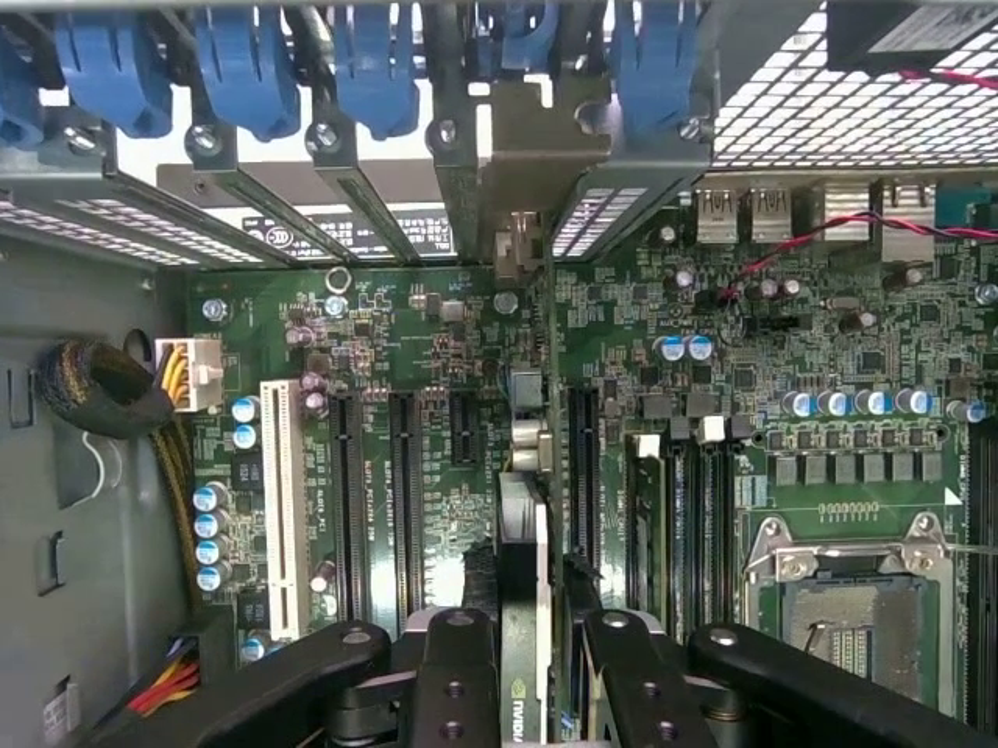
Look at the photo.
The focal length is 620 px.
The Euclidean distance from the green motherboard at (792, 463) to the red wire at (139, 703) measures 218 millimeters.
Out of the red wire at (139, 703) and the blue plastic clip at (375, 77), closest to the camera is the blue plastic clip.
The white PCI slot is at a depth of 203 millimeters.
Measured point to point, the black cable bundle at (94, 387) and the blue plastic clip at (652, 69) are 147 millimeters apart.
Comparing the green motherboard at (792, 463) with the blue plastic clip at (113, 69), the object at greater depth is the green motherboard.
